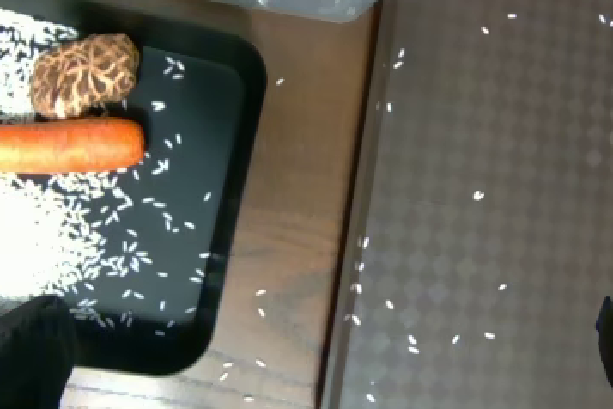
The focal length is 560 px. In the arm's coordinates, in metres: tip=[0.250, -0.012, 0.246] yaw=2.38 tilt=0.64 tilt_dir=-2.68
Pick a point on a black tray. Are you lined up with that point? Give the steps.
Black tray: pixel (217, 262)
Where the gripper would land if lowered straight down: (235, 235)
Gap right in the picture ≈ -0.010 m
Gap up in the picture ≈ -0.015 m
Picture right, in the arm's axes = (cos(yaw), sin(yaw)) = (cos(2.38), sin(2.38)) = (-0.724, 0.690)
Picture up, in the arm's axes = (-sin(yaw), cos(yaw)) = (-0.690, -0.724)
Move = gap right × picture right + gap up × picture up = -0.010 × (-0.724, 0.690) + (-0.015) × (-0.690, -0.724) = (0.018, 0.004) m
Goal = tip + move = (0.250, -0.012) + (0.018, 0.004) = (0.268, -0.008) m
Distance to move = √(0.018² + 0.004²) = 0.018 m
Lined up (within 0.02 m)? 0.018 < 0.02, so yes
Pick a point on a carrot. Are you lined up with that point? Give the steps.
Carrot: pixel (0, 145)
Where the gripper would land if lowered straight down: (235, 235)
Gap right in the picture ≈ -0.126 m
Gap up in the picture ≈ 0.048 m
Picture right, in the arm's axes = (cos(yaw), sin(yaw)) = (cos(2.38), sin(2.38)) = (-0.724, 0.690)
Picture up, in the arm's axes = (-sin(yaw), cos(yaw)) = (-0.690, -0.724)
Move = gap right × picture right + gap up × picture up = -0.126 × (-0.724, 0.690) + 0.048 × (-0.690, -0.724) = (0.058, -0.122) m
Goal = tip + move = (0.250, -0.012) + (0.058, -0.122) = (0.308, -0.134) m
Distance to move = √(0.058² + (-0.122)²) = 0.135 m
Lined up (within 0.02 m)? 0.135 ≥ 0.02, so no
